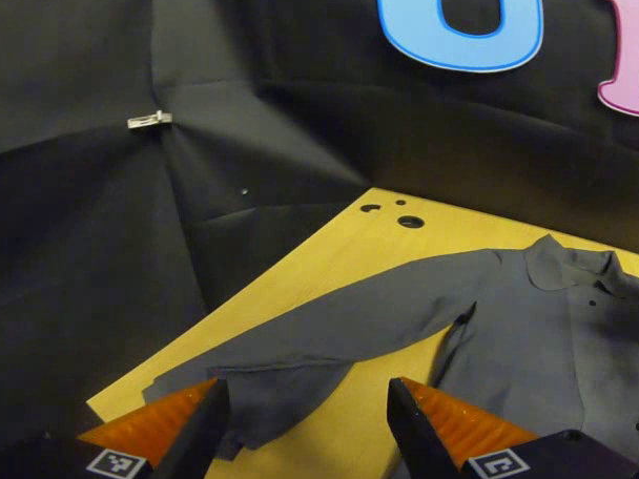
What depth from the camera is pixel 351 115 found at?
68.1 centimetres

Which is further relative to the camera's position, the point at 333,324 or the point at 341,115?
the point at 341,115

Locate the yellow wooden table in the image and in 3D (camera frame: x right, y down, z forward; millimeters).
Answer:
(332, 471), at (13, 225, 223)

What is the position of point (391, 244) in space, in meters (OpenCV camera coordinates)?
(0.132, 0.010, 0.605)

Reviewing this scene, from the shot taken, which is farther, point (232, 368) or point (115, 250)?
point (115, 250)

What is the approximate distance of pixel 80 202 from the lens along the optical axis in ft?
1.821

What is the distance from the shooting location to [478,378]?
0.985 ft

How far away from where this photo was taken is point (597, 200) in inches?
19.58

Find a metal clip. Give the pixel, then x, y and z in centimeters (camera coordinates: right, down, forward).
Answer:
(149, 122), at (-36.0, -28.4, 61.2)

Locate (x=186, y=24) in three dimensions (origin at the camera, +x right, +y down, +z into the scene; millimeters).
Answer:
(-294, -550, 567)

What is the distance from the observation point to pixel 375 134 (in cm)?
69.3

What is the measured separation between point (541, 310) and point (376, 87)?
1.772 ft

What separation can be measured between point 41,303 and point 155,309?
11.69 inches

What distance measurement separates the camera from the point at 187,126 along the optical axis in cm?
68.1

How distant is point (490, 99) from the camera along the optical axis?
1.641 feet

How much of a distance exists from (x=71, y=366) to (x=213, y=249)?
1.664ft

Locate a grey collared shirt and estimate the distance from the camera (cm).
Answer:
(562,355), 31.2 cm

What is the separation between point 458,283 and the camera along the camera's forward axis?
18.41 inches

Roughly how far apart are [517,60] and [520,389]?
548 mm

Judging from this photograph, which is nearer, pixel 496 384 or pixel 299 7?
pixel 496 384
